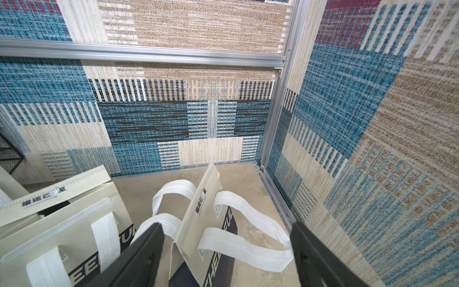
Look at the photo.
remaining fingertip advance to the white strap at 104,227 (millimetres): 87
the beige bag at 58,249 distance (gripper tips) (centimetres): 25
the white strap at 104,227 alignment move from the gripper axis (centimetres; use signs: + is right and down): (-17, 11)
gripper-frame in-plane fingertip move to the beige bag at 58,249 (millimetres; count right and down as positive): (-211, 113)
